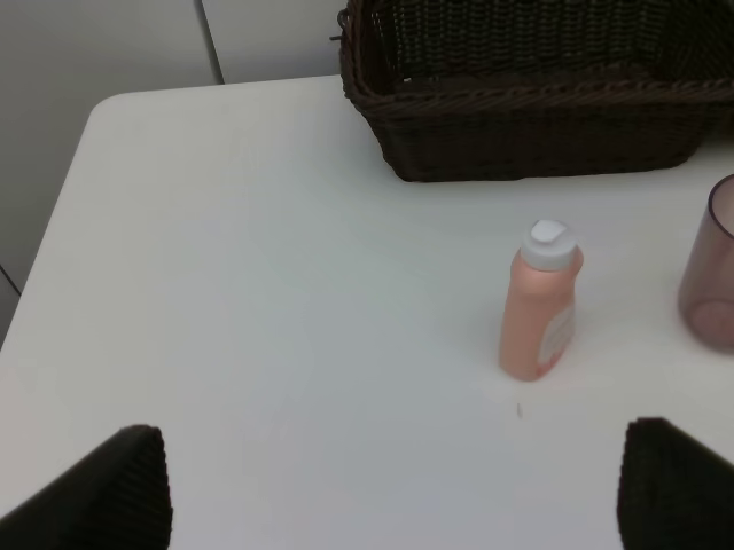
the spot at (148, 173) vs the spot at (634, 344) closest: The spot at (634, 344).
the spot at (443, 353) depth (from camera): 17.9 in.
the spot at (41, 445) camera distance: 17.1 in.
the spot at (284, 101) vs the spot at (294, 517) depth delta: 9.9 in.
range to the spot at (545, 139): 20.0 in.
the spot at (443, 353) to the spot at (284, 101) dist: 12.1 in.
